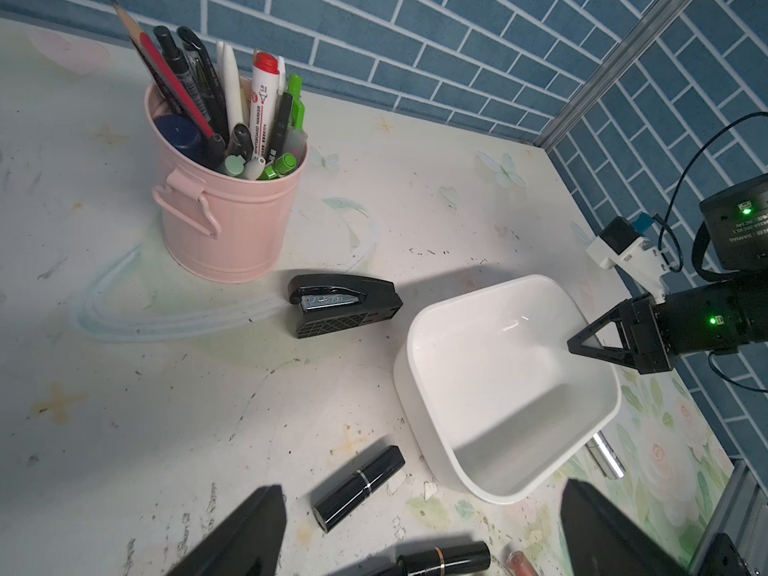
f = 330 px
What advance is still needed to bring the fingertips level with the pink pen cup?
~0.158 meters
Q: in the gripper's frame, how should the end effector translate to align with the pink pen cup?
left 0.131 meters; up 0.037 meters
